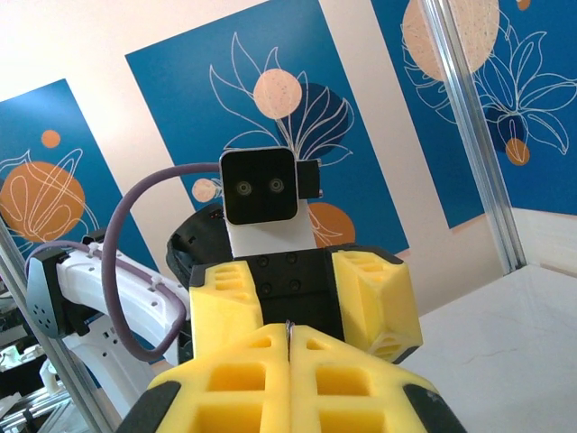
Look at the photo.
Answer this for the image: the spot at (58, 382) closer to the camera than the spot at (403, 230)?
Answer:
Nope
Has the spot at (385, 200) got more than 50 centimetres of space between it and the camera?
Answer:
Yep
which one is more distant the spot at (65, 30) or the spot at (224, 380)
Answer:
The spot at (65, 30)
What is the distance between the camera and the spot at (191, 145)?
Answer:
Approximately 74.0 centimetres
Can you estimate how far the spot at (191, 145) is from the spot at (403, 230)?
Answer:
Approximately 51.1 centimetres
